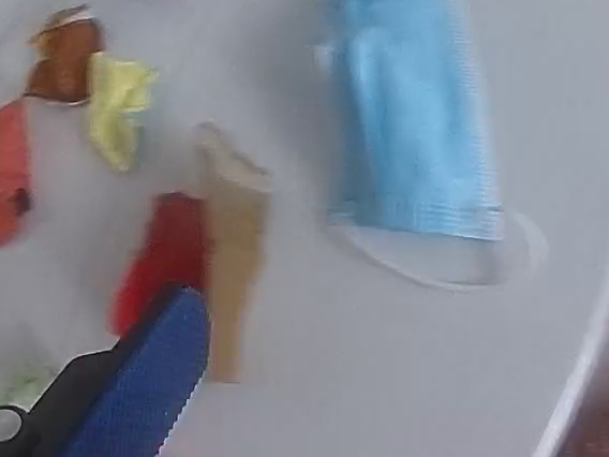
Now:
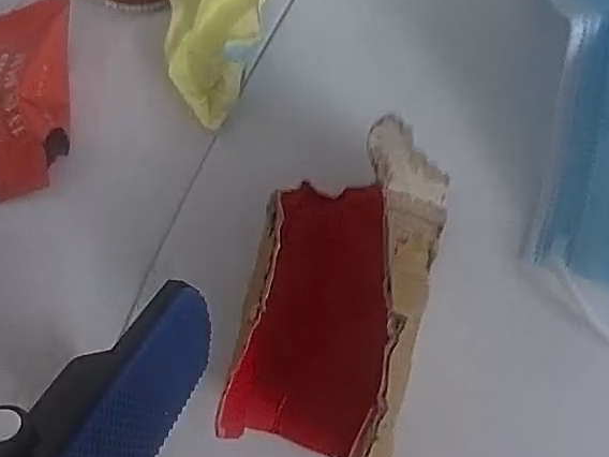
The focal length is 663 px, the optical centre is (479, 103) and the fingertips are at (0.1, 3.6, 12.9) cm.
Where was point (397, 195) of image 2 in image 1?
[222, 180]
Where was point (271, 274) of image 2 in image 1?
[146, 253]
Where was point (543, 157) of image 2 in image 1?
[330, 150]
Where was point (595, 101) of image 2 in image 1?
[345, 101]
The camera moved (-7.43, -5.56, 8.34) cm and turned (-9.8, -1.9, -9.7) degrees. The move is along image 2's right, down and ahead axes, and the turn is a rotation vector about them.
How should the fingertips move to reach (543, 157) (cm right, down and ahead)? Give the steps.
In image 1: (330, 150)
Lens distortion: small
Without the rotation = (330, 150) rotated by (9.8, 1.9, 9.7) degrees = (356, 13)
Disparity in x = 356 − 543 = -187 px
Pixels from centre = 356 − 479 = -123 px
Depth = (focal length × move right − pixels from centre × move ahead) ÷ disparity = (663 × (-7.43) − (-123) × 8.34) ÷ (-187) = (-4926.09 − (-1025.82)) ÷ (-187) = -3900.27 ÷ (-187) = 20.9 cm
Right of the camera = (x − centre x) × depth ÷ focal length = (543 − 479) × 20.9 ÷ 663 = 2.0 cm
Down from the camera = (y − centre y) × depth ÷ focal length = (157 − 103) × 20.9 ÷ 663 = 1.7 cm
From the fingertips = (right, down, depth) − fingertips = (2.0, 1.7, 20.9) − (0.1, 3.6, 12.9) = (1.9, -1.9, 8.0) cm
Between the fingers? no
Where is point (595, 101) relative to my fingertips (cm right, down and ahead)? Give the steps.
In image 1: (345, 101)
Lens distortion: small
Without the rotation = (345, 101) rotated by (9.8, 1.9, 9.7) degrees = (377, -34)
Disparity in x = 377 − 595 = -218 px
Pixels from centre = 377 − 479 = -102 px
Depth = (focal length × move right − pixels from centre × move ahead) ÷ disparity = (663 × (-7.43) − (-102) × 8.34) ÷ (-218) = (-4926.09 − (-850.68)) ÷ (-218) = -4075.41 ÷ (-218) = 18.7 cm
Right of the camera = (x − centre x) × depth ÷ focal length = (595 − 479) × 18.7 ÷ 663 = 3.3 cm
Down from the camera = (y − centre y) × depth ÷ focal length = (101 − 103) × 18.7 ÷ 663 = -0.1 cm
From the fingertips = (right, down, depth) − fingertips = (3.3, -0.1, 18.7) − (0.1, 3.6, 12.9) = (3.2, -3.7, 5.8) cm
Between the fingers? no
